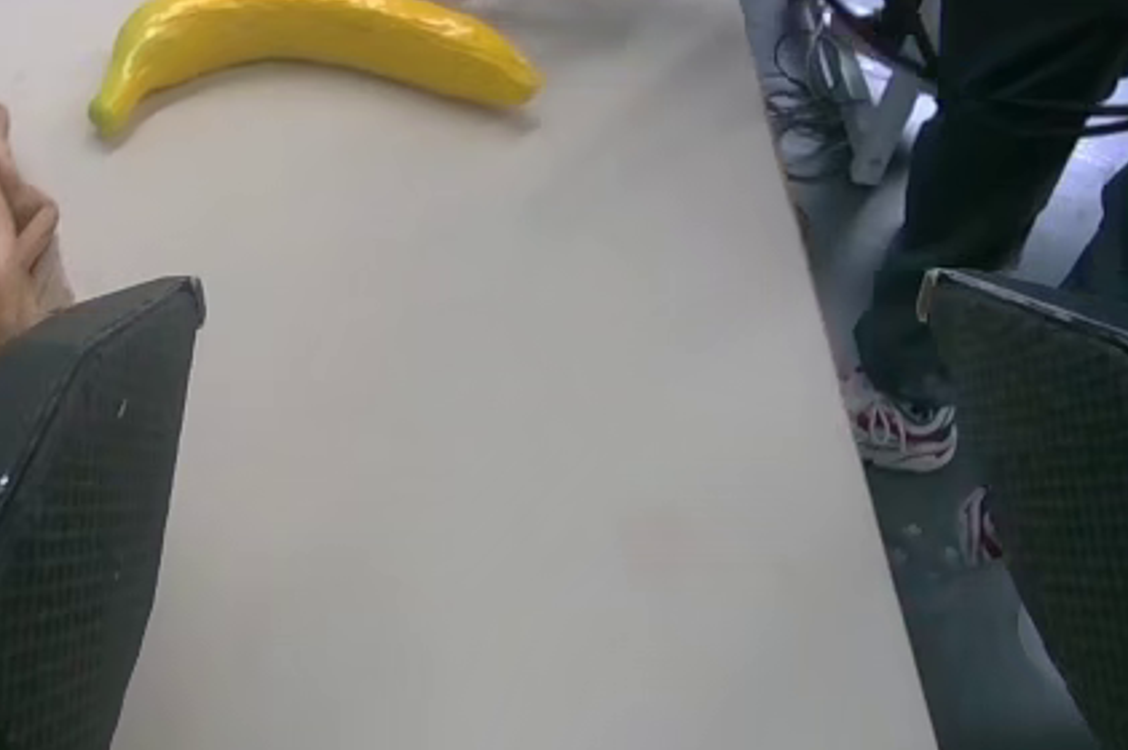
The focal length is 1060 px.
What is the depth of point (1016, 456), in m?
0.086
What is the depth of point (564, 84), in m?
0.399
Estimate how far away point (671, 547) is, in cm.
24.9
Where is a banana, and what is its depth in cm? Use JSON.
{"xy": [210, 25], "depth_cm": 37.1}
